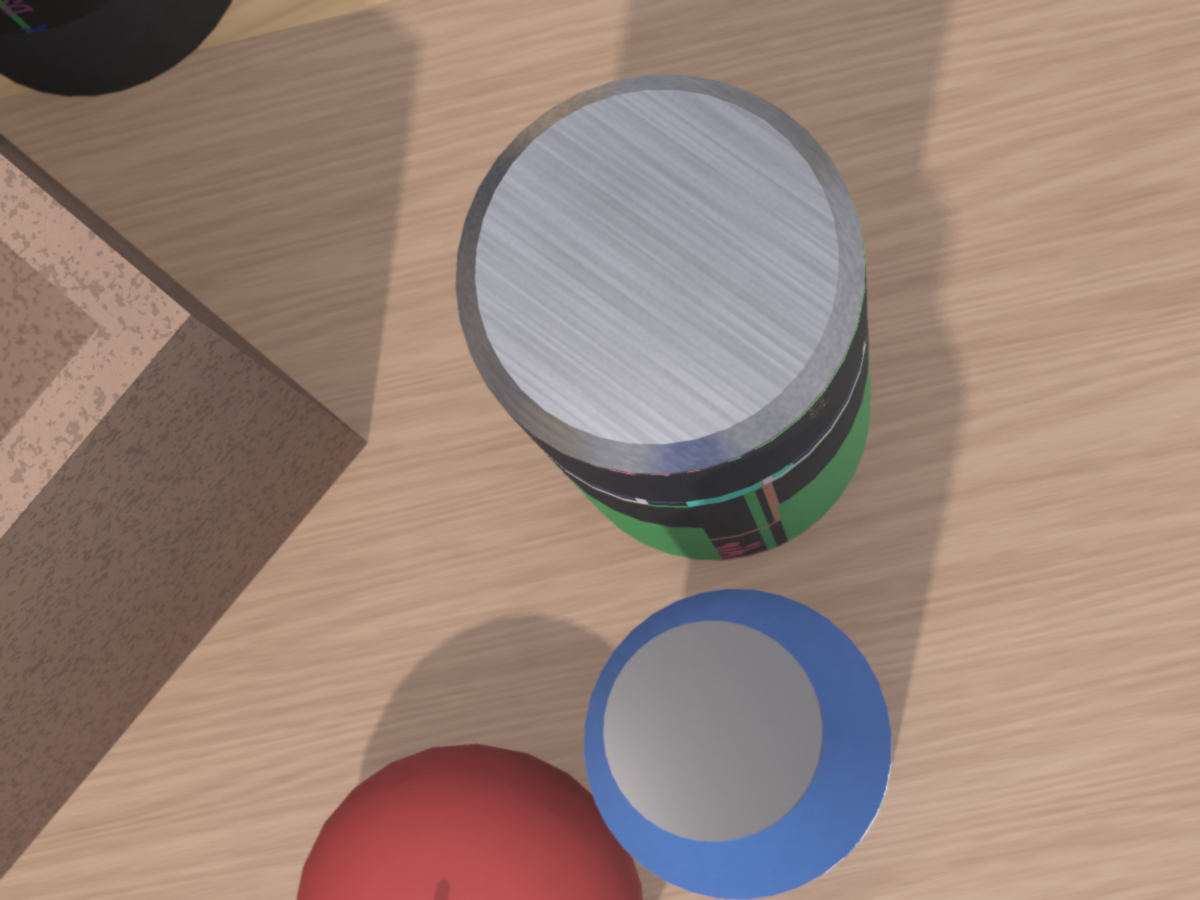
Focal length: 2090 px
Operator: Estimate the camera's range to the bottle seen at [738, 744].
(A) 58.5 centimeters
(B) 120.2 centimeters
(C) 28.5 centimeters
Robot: (C) 28.5 centimeters
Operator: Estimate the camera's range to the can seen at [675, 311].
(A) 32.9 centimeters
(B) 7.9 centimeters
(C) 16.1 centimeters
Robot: (A) 32.9 centimeters
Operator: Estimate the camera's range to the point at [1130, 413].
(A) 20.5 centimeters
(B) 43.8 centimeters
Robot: (B) 43.8 centimeters
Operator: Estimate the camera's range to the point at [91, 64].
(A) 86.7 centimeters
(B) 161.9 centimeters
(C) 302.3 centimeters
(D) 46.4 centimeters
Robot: (D) 46.4 centimeters
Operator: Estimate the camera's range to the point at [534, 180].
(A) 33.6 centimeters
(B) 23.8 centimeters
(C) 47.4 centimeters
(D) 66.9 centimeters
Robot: (A) 33.6 centimeters
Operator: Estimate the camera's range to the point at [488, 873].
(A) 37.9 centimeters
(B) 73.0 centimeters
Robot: (A) 37.9 centimeters
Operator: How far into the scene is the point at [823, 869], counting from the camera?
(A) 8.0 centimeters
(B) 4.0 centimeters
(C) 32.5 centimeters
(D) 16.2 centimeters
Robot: (C) 32.5 centimeters
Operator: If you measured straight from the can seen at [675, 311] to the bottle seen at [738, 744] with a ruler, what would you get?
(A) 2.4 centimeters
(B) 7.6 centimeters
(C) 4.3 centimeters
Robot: (B) 7.6 centimeters
